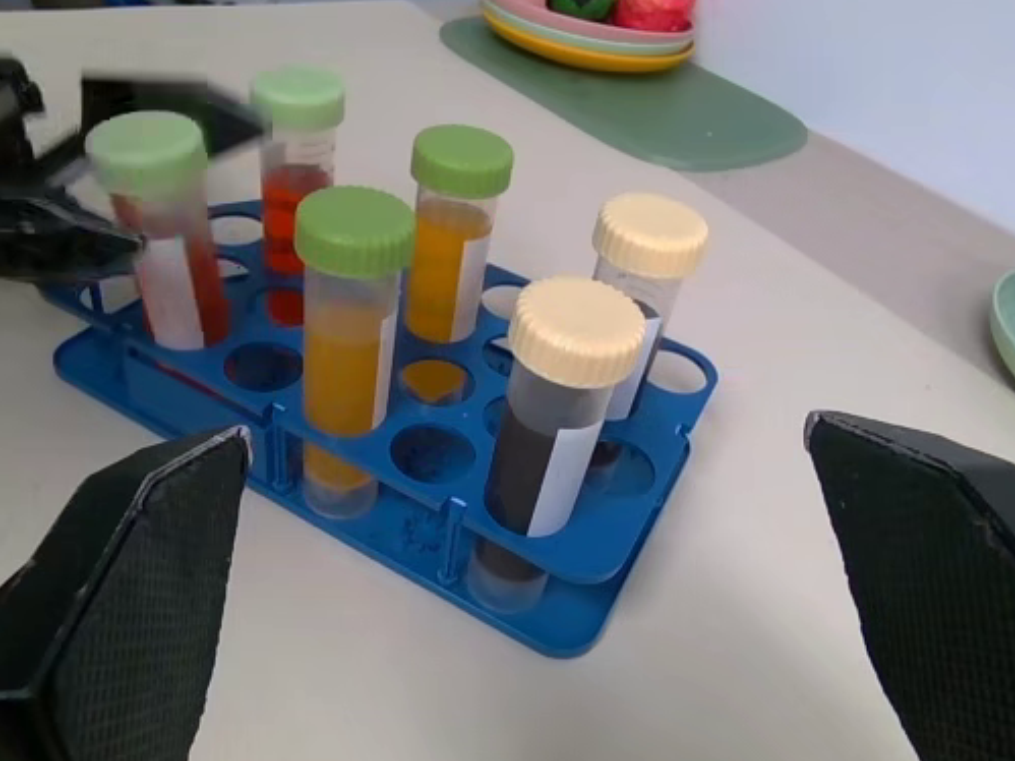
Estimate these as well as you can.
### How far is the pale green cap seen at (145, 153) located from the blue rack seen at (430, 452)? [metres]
about 0.127m

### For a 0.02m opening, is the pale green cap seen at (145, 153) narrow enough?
no

